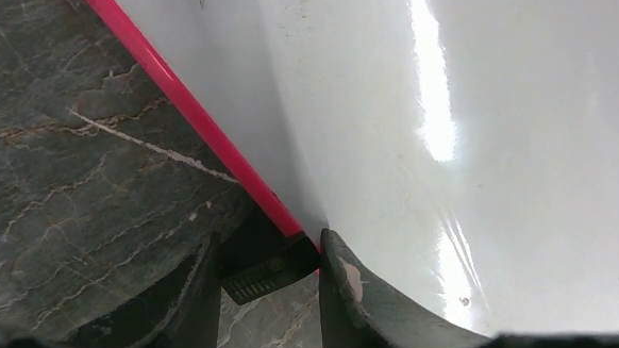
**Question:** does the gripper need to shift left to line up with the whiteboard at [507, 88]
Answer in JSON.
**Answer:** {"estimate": false}

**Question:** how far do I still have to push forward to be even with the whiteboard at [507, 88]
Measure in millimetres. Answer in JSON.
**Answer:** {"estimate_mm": 59}

